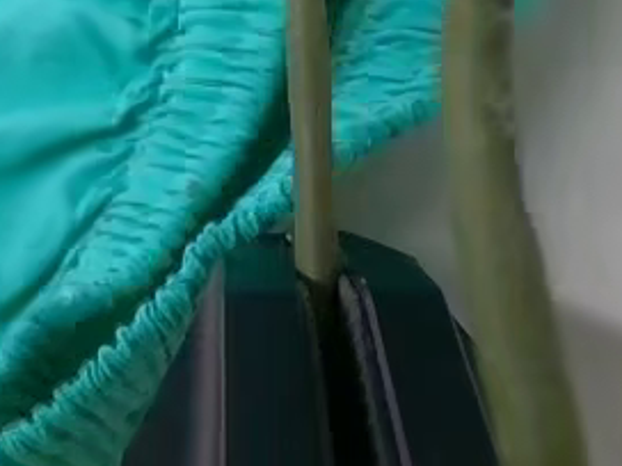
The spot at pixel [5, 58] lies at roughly 12.7cm from the camera.
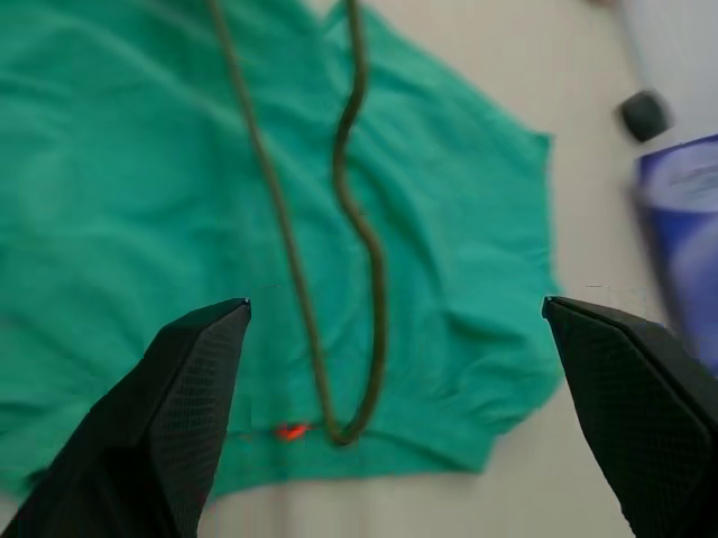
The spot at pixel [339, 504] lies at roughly 20.6cm from the camera.
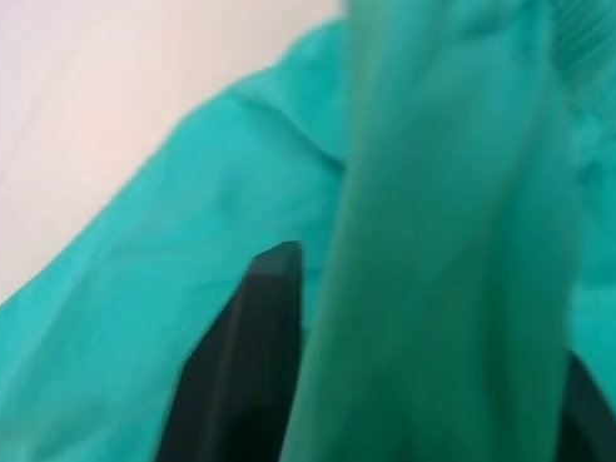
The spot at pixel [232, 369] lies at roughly 6.6cm from the camera.
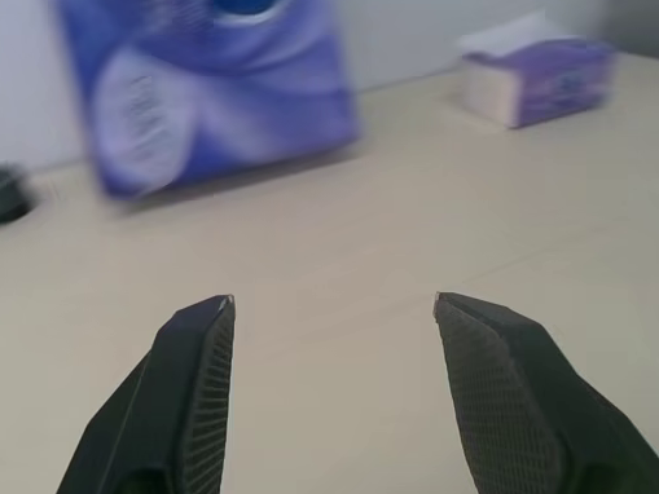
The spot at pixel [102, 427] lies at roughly 6.4cm from the camera.
